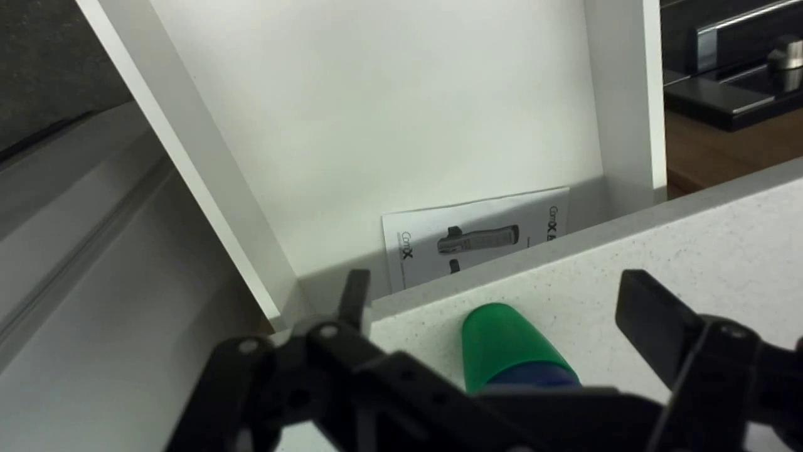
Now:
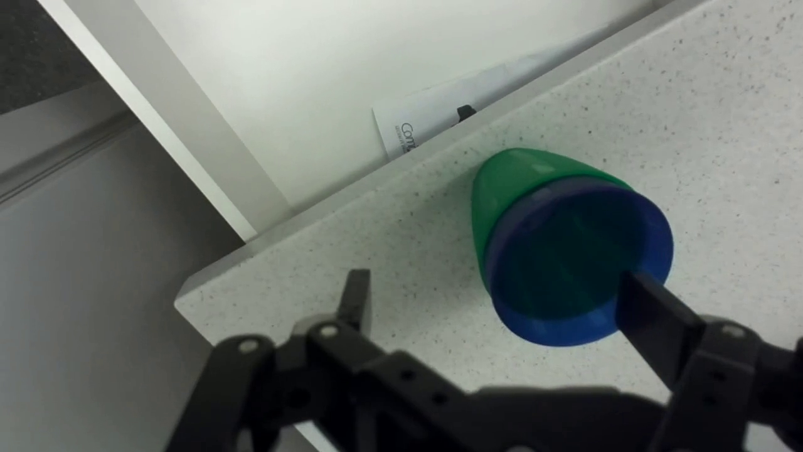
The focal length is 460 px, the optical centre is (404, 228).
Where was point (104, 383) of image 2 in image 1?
[141, 430]
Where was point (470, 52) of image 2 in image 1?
[465, 188]
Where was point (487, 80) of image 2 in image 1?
[474, 210]
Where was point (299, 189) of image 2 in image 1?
[307, 265]
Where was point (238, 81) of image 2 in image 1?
[276, 178]
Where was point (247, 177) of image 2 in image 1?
[272, 259]
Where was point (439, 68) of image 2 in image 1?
[439, 195]
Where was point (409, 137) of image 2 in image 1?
[406, 242]
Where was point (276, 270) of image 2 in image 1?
hidden
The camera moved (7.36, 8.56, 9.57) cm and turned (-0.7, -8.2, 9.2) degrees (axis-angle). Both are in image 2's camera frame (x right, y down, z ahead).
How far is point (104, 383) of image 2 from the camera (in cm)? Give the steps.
Same point in image 1: (141, 430)
Lens distortion: small
Without the rotation = (141, 430) rotated by (0.7, 8.2, -9.2) degrees = (255, 443)
Shift in x = 255 − 104 = 151 px
Pixels from centre = 255 − 404 = -149 px
Depth = (focal length × move right − pixels from centre × move ahead) ÷ shift = (460 × 7.36 − (-149) × 9.57) ÷ 151 = (3385.6 − (-1425.93)) ÷ 151 = 4811.53 ÷ 151 = 31.9 cm
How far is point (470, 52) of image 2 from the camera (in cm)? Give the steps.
Same point in image 1: (465, 188)
Lens distortion: small
Without the rotation = (465, 188) rotated by (0.7, 8.2, -9.2) degrees = (526, 166)
Shift in y = 166 − 52 = 114 px
Pixels from centre = 166 − 228 = -62 px
Depth = (focal length × move down − pixels from centre × move ahead) ÷ shift = (460 × 8.56 − (-62) × 9.57) ÷ 114 = (3937.6 − (-593.34)) ÷ 114 = 4530.94 ÷ 114 = 39.7 cm
